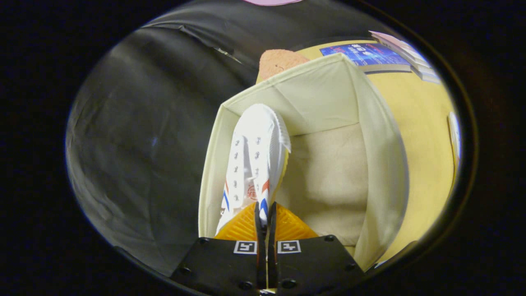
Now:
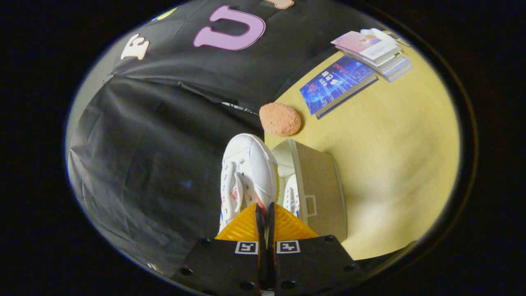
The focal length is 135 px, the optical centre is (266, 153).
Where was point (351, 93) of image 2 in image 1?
[386, 69]
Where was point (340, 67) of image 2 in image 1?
[375, 47]
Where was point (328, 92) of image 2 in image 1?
[359, 57]
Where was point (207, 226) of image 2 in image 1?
[153, 196]
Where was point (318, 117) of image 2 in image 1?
hidden
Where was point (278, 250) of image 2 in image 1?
on the gripper
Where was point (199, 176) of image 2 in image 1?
[156, 124]
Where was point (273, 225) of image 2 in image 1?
on the gripper
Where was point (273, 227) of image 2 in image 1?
on the gripper
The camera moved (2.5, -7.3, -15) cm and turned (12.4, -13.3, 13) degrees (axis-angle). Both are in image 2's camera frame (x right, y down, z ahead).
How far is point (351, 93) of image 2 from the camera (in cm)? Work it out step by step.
Same point in image 1: (386, 69)
Lens distortion: too large to triangulate
Depth ≈ 29.8 cm
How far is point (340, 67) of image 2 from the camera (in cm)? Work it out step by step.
Same point in image 1: (375, 47)
Lens distortion: too large to triangulate
Depth ≈ 30.7 cm
